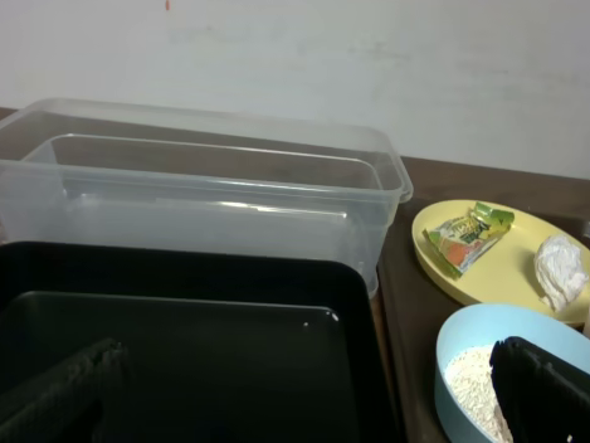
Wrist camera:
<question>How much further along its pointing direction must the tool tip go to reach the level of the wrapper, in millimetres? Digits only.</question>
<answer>300</answer>
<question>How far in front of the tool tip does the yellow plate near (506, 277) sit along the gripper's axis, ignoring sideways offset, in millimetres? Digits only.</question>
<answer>249</answer>
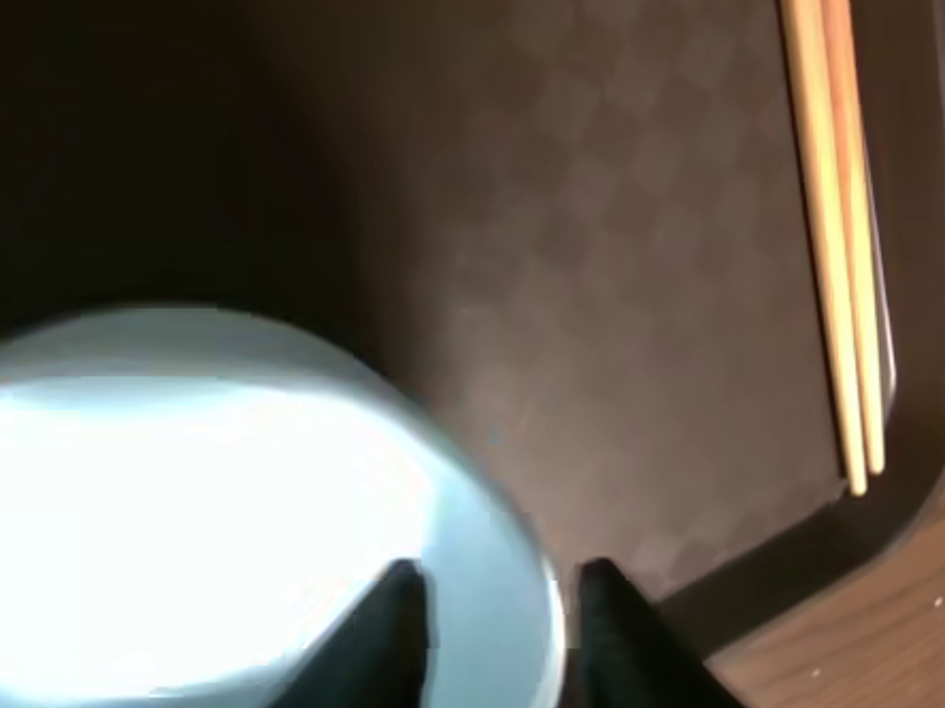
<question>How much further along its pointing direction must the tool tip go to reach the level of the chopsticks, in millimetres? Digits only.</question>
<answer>98</answer>
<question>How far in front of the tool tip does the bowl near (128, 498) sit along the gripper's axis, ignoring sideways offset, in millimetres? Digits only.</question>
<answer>29</answer>
